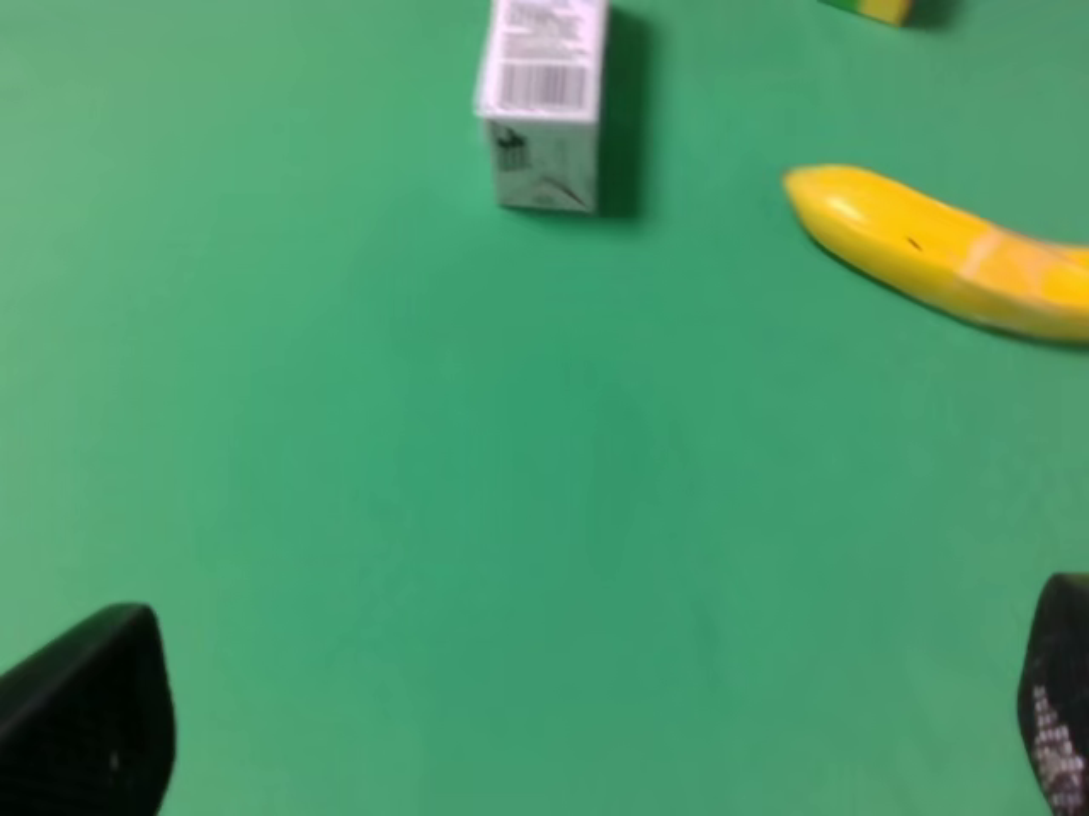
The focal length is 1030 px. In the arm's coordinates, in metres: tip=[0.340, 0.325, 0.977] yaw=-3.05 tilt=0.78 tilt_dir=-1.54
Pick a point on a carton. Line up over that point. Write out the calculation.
Carton: at (545, 101)
Going straight down, the gripper lands at: (524, 762)
Offset right in the image ≈ 0.007 m
Offset up in the image ≈ 0.219 m
Image right, in the arm's axes = (cos(yaw), sin(yaw)) = (cos(-3.05), sin(-3.05)) = (-0.996, -0.091)
Image up, in the arm's axes = (-sin(yaw), cos(yaw)) = (0.091, -0.996)
Move = offset right × image right + offset up × image up = 0.007 × (-0.996, -0.091) + 0.219 × (0.091, -0.996) = (0.013, -0.219) m
Target = tip + move = (0.340, 0.325) + (0.013, -0.219) = (0.353, 0.106) m
Distance to move = √(0.013² + (-0.219)²) = 0.219 m
Lined up already (within 0.02 m)? 0.219 ≥ 0.02, so no
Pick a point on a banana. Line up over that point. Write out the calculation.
Banana: at (945, 255)
Going straight down, the gripper lands at: (524, 762)
Offset right in the image ≈ 0.156 m
Offset up in the image ≈ 0.176 m
Image right, in the arm's axes = (cos(yaw), sin(yaw)) = (cos(-3.05), sin(-3.05)) = (-0.996, -0.091)
Image up, in the arm's axes = (-sin(yaw), cos(yaw)) = (0.091, -0.996)
Move = offset right × image right + offset up × image up = 0.156 × (-0.996, -0.091) + 0.176 × (0.091, -0.996) = (-0.139, -0.189) m
Target = tip + move = (0.340, 0.325) + (-0.139, -0.189) = (0.201, 0.136) m
Distance to move = √((-0.139)² + (-0.189)²) = 0.235 m
Lined up already (within 0.02 m)? 0.235 ≥ 0.02, so no
